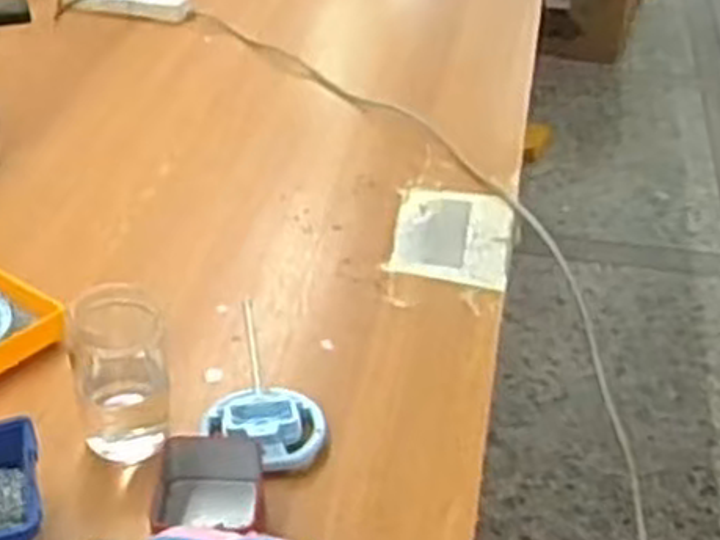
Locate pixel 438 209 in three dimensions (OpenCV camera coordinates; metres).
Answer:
(0.083, -0.063, 1.191)

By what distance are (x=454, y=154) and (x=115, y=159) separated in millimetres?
386

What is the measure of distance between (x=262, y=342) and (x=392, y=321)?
0.124m

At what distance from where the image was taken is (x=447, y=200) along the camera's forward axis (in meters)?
1.206

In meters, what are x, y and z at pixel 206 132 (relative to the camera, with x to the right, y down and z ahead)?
(-0.181, -0.161, 1.325)

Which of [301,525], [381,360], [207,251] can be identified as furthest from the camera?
[207,251]

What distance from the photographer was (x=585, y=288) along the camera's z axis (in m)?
2.158

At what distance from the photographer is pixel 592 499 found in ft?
5.777

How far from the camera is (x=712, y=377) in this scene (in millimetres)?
1921

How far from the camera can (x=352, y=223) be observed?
3.818ft

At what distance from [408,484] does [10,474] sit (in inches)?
12.02

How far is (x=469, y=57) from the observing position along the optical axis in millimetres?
1502

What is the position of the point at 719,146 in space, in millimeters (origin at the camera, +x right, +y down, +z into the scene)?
(748, -255, 2360)

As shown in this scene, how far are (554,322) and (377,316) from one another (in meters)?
1.108

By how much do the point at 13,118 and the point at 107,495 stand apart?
0.634 meters

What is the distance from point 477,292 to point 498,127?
0.323m

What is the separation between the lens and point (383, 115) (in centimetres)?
136.6

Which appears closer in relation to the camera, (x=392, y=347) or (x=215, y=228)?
(x=392, y=347)

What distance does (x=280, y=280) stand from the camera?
3.591 feet

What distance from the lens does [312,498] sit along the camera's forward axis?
865 millimetres

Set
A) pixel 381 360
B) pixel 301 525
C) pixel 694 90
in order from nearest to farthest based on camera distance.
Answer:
pixel 301 525, pixel 381 360, pixel 694 90

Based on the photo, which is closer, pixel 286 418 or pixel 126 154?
pixel 286 418

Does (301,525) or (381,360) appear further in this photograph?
(381,360)
